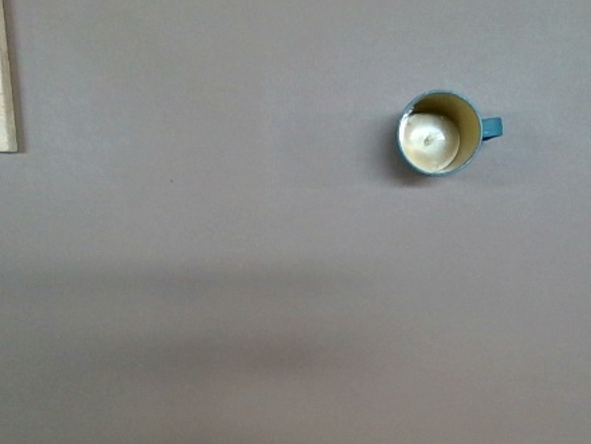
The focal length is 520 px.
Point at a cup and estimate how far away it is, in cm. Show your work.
Location: (442, 130)
Edge pixels: (406, 161), (470, 105)
Size in the image = √((470 − 406)² + (161 − 105)²) = 85 px
True size ≈ 9.4 cm
Depth = focal length × true size / size in the image = 520 × 9.4 / 85 = 57.5 cm
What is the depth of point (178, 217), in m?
0.624
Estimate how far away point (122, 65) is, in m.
0.591
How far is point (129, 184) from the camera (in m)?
0.618
